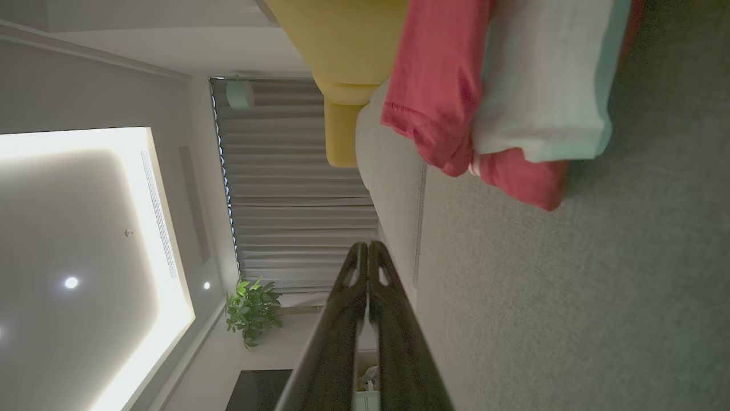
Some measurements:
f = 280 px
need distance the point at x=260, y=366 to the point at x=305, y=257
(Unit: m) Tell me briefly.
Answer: Estimated: 1.5 metres.
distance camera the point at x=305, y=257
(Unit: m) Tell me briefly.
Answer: Roughly 4.1 metres.
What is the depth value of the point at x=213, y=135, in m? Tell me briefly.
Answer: 3.4 metres.
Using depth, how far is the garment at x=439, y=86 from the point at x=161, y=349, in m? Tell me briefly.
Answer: It comes to 3.6 metres.
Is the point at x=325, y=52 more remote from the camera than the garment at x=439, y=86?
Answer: Yes
